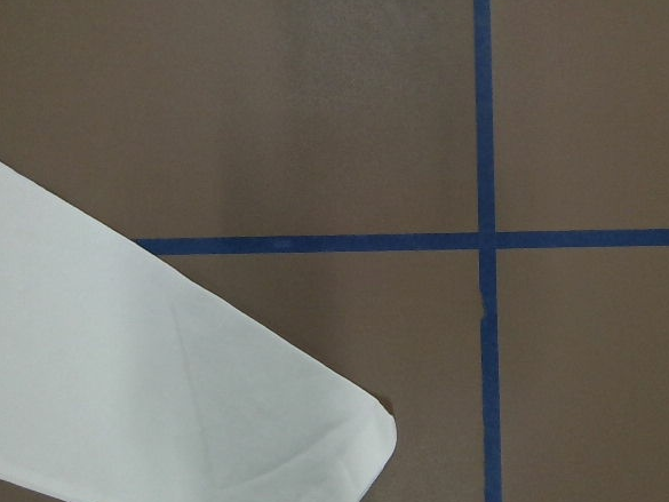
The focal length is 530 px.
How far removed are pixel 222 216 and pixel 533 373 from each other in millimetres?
205

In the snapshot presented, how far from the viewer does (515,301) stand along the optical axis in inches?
12.11

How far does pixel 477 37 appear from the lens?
1.029 ft

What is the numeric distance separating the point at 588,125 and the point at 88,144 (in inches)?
11.79

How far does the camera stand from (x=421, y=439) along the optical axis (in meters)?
0.31

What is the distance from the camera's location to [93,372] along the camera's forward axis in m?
0.32

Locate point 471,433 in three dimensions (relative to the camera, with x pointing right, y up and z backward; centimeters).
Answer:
(8.0, -10.7, -30.7)

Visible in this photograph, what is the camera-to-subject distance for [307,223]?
0.32 metres

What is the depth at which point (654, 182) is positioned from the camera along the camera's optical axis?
1.003ft

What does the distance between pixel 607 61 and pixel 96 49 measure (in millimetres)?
308

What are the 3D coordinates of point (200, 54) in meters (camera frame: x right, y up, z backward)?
(-0.081, 0.119, -0.322)

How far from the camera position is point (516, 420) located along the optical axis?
30.5 cm

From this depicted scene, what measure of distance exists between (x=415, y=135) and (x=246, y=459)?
216 mm

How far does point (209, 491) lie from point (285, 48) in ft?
0.88

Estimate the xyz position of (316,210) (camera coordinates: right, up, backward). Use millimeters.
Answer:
(-11, 24, -315)

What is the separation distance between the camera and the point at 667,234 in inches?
11.98

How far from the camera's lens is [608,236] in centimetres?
30.6

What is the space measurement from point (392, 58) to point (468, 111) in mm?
55
